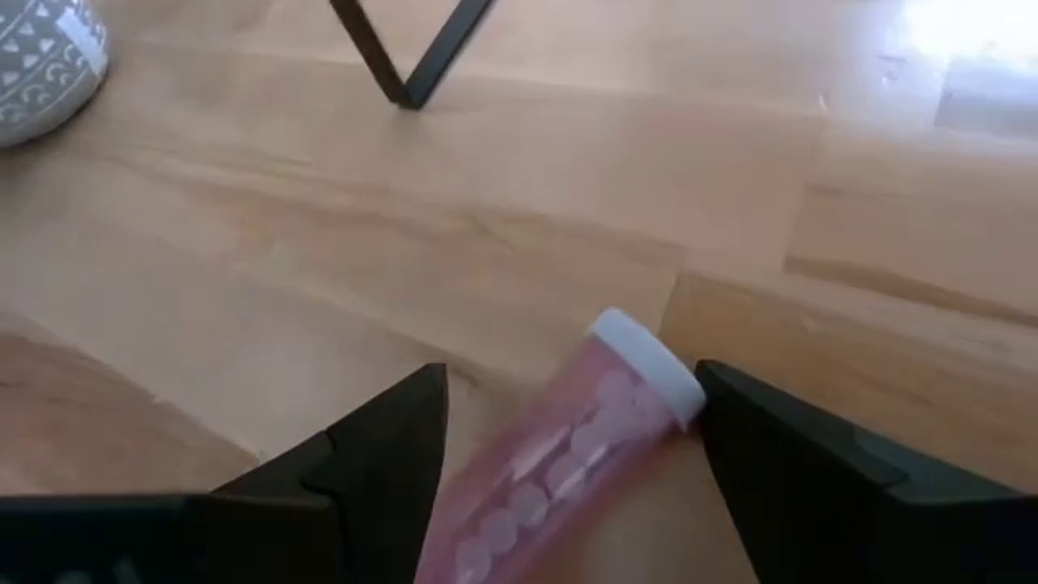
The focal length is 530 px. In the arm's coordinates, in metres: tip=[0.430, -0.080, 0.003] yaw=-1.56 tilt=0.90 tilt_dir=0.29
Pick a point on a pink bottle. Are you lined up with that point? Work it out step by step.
Pink bottle: at (621, 398)
Spot straight below the gripper: (587, 390)
Error right in the picture: about 0.007 m
Error up in the picture: about -0.003 m
Picture right, in the arm's axes = (cos(yaw), sin(yaw)) = (cos(-1.56), sin(-1.56)) = (0.011, -1.000)
Picture up, in the arm's axes = (-sin(yaw), cos(yaw)) = (1.000, 0.011)
Move = error right * picture right + error up * picture up = 0.007 * (0.011, -1.000) + (-0.003) * (1.000, 0.011) = (-0.003, -0.007) m
Target = tip + move = (0.430, -0.080) + (-0.003, -0.007) = (0.427, -0.087) m
Distance to move = sqrt((-0.003)^2 + (-0.007)^2) = 0.008 m
Lined up (within 0.02 m)? 0.008 < 0.02, so yes
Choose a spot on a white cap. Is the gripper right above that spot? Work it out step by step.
White cap: at (665, 373)
Spot straight below the gripper: (587, 390)
Error right in the picture: about 0.016 m
Error up in the picture: about 0.002 m
Picture right, in the arm's axes = (cos(yaw), sin(yaw)) = (cos(-1.56), sin(-1.56)) = (0.011, -1.000)
Picture up, in the arm's axes = (-sin(yaw), cos(yaw)) = (1.000, 0.011)
Move = error right * picture right + error up * picture up = 0.016 * (0.011, -1.000) + 0.002 * (1.000, 0.011) = (0.002, -0.016) m
Target = tip + move = (0.430, -0.080) + (0.002, -0.016) = (0.432, -0.096) m
Distance to move = sqrt(0.002^2 + (-0.016)^2) = 0.016 m
Lined up (within 0.02 m)? 0.016 < 0.02, so yes
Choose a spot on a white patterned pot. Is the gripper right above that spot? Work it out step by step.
White patterned pot: at (52, 30)
Spot straight below the gripper: (587, 390)
Error right in the picture: about -0.214 m
Error up in the picture: about 0.165 m
Picture right, in the arm's axes = (cos(yaw), sin(yaw)) = (cos(-1.56), sin(-1.56)) = (0.011, -1.000)
Picture up, in the arm's axes = (-sin(yaw), cos(yaw)) = (1.000, 0.011)
Move = error right * picture right + error up * picture up = -0.214 * (0.011, -1.000) + 0.165 * (1.000, 0.011) = (0.163, 0.216) m
Target = tip + move = (0.430, -0.080) + (0.163, 0.216) = (0.593, 0.136) m
Distance to move = sqrt(0.163^2 + 0.216^2) = 0.271 m
Lined up (within 0.02 m)? 0.271 >= 0.02, so no
